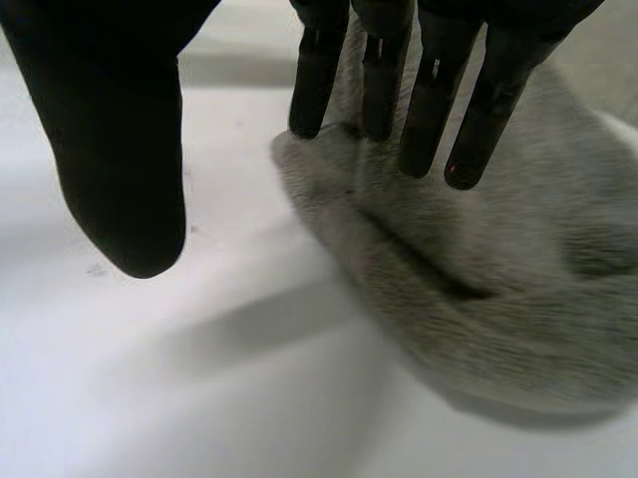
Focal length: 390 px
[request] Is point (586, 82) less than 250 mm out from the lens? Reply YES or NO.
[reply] NO
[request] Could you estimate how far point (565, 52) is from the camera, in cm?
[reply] 63.0 cm
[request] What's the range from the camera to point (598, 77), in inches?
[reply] 23.7 in
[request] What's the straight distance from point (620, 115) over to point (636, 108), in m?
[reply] 0.020 m
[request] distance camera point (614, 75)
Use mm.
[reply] 588 mm
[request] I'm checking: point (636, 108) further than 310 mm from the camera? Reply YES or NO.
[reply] YES
